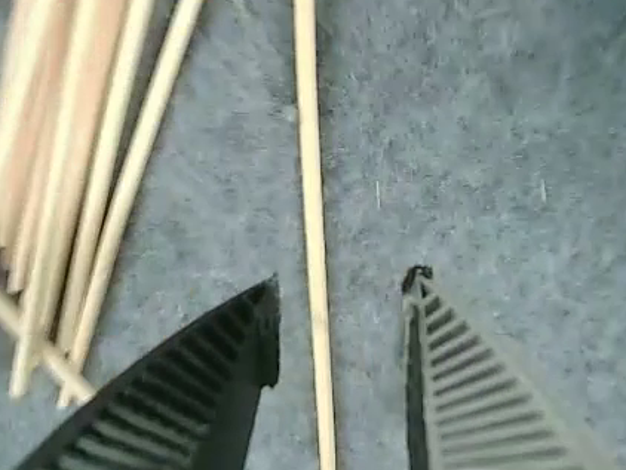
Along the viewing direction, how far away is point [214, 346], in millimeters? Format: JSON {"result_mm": 112}
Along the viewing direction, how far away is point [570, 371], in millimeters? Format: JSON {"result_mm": 228}
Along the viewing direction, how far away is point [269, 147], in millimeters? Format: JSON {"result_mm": 204}
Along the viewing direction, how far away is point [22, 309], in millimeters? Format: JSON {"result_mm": 229}
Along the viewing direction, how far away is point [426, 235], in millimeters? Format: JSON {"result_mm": 213}
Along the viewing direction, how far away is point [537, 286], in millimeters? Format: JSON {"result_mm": 217}
